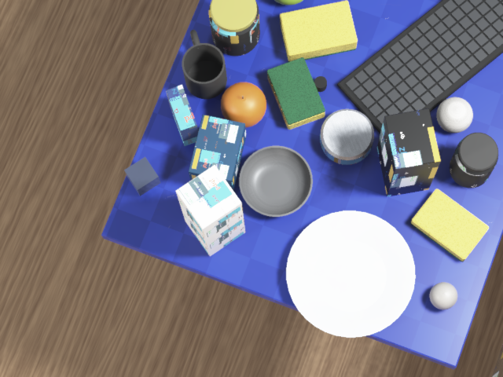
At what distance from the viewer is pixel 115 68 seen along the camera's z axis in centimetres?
300.9

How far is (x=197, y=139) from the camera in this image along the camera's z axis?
2.077 meters

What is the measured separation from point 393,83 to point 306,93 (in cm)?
14.3

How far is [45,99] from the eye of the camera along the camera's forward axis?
2995mm

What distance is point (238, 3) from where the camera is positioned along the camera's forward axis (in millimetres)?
2082

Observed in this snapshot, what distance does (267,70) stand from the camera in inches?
84.40

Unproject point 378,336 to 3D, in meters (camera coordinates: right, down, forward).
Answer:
(0.196, 0.229, 2.066)

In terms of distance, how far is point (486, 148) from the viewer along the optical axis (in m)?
2.028

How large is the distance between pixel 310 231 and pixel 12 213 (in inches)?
41.11

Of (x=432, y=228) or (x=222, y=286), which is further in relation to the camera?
(x=222, y=286)

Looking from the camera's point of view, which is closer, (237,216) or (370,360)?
(237,216)

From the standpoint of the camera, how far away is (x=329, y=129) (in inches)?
83.24

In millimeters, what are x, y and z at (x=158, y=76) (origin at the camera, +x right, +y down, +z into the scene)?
(-209, -251, 3002)

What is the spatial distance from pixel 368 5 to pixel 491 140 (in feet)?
1.096

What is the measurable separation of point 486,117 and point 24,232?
1184 mm

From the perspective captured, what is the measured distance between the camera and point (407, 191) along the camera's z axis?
82.89 inches

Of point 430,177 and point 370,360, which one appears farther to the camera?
point 370,360
